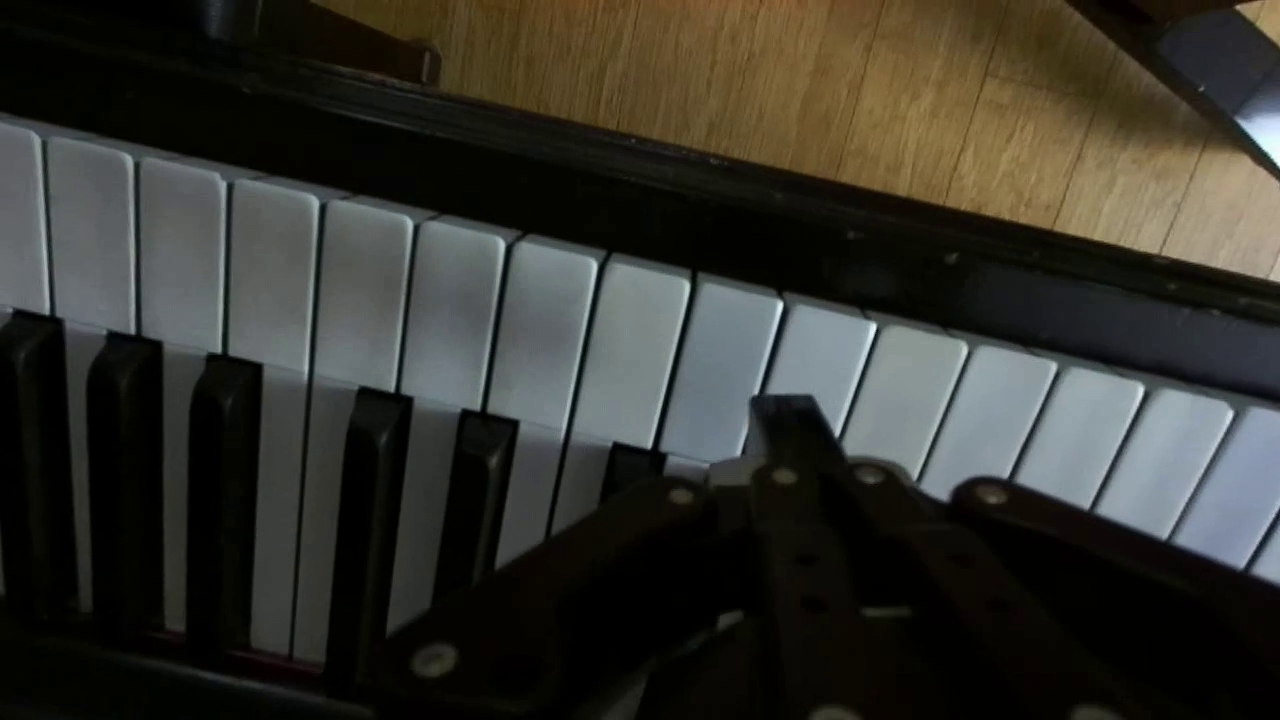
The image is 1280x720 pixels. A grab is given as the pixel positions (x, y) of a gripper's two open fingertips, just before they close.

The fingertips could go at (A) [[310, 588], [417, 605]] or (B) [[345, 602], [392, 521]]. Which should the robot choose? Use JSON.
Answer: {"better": "A", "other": "too_narrow"}

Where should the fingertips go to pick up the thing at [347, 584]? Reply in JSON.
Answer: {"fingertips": [[309, 512], [433, 539]]}

